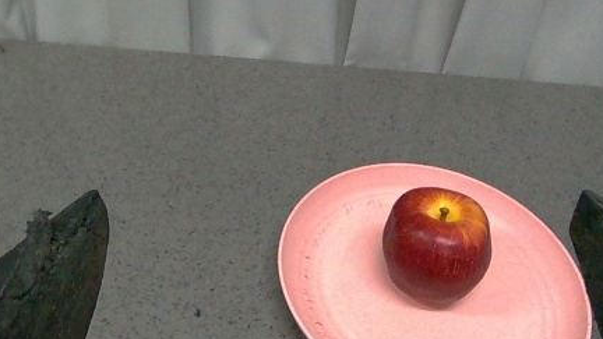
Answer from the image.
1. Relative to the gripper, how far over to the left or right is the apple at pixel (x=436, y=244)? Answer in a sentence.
Seen from the wrist camera, the apple at pixel (x=436, y=244) is offset from the fingertips by 3.7 inches to the right.
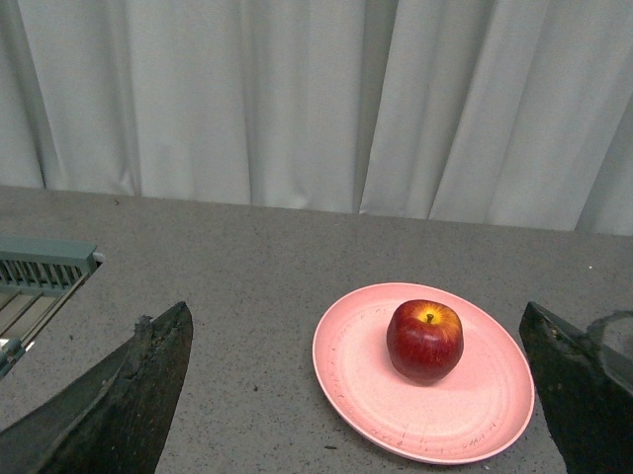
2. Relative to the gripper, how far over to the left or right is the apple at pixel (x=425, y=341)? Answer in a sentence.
Seen from the wrist camera, the apple at pixel (x=425, y=341) is offset from the fingertips by 3.7 inches to the right.
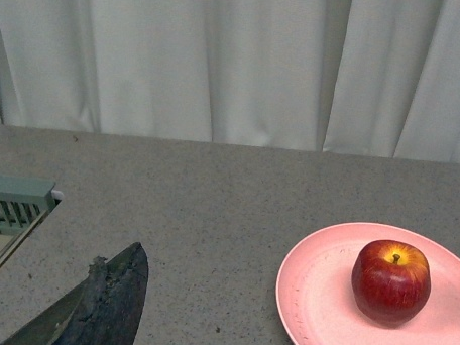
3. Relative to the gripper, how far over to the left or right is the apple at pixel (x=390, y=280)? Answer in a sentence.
Seen from the wrist camera, the apple at pixel (x=390, y=280) is offset from the fingertips by 3.9 inches to the right.
